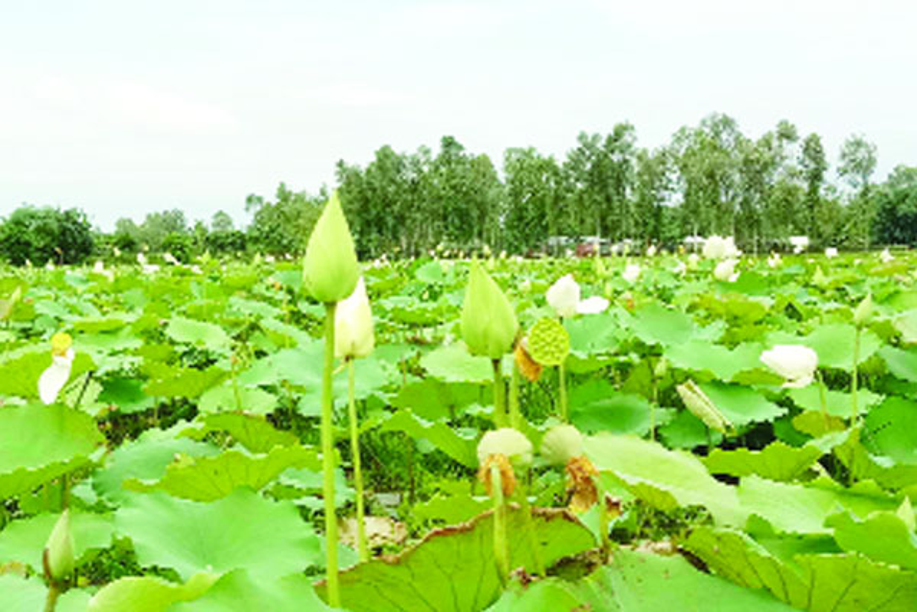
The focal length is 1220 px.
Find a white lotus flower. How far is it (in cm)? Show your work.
Pixel: (353, 325)
Edges: (350, 357), (359, 277)
Size in pixels = sqrt((359 - 350)^2 + (357 - 277)^2) = 81 px
Actual size ≈ 10.6 cm
Distance = focal length * actual size / size in pixels = 1220 * 10.6 / 81 = 159.7 cm
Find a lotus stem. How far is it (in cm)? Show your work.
Pixel: (330, 458)
Edges: (327, 305), (333, 605)
Size in pixels = sqrt((333 - 327)^2 + (605 - 305)^2) = 300 px
Actual size ≈ 32.8 cm
Distance = focal length * actual size / size in pixels = 1220 * 32.8 / 300 = 133.4 cm
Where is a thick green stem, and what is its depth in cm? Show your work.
Pixel: (356, 467)
Edges: (349, 360), (362, 560)
Size in pixels = sqrt((362 - 349)^2 + (560 - 360)^2) = 200 px
Actual size ≈ 25.5 cm
Distance = focal length * actual size / size in pixels = 1220 * 25.5 / 200 = 155.6 cm
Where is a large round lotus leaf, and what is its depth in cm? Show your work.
Pixel: (219, 534)
Edges: (115, 525), (318, 543)
Size in pixels = sqrt((318 - 115)^2 + (543 - 525)^2) = 204 px
Actual size ≈ 26.7 cm
Distance = focal length * actual size / size in pixels = 1220 * 26.7 / 204 = 159.7 cm
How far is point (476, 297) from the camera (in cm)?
142.9
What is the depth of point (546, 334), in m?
1.407
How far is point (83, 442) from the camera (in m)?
1.974
